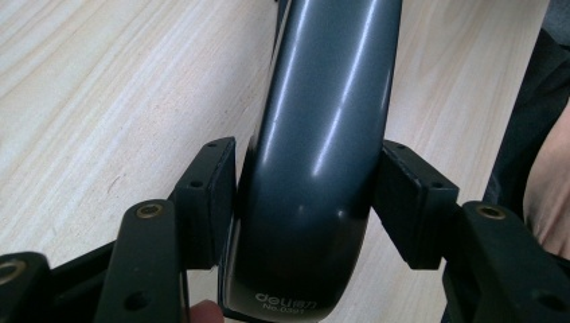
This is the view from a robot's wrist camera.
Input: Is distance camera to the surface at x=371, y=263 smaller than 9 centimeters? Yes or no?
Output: No.
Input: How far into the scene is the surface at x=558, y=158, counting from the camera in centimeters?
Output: Estimated at 21.2 centimeters.
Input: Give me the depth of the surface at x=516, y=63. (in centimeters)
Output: Close to 20.6 centimeters.
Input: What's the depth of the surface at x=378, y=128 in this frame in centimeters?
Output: The surface at x=378, y=128 sits about 9.0 centimeters away.
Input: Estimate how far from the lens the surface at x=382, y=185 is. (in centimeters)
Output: I'd say 9.2 centimeters.
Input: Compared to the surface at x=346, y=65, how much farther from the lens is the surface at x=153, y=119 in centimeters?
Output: Around 7.0 centimeters, I think.
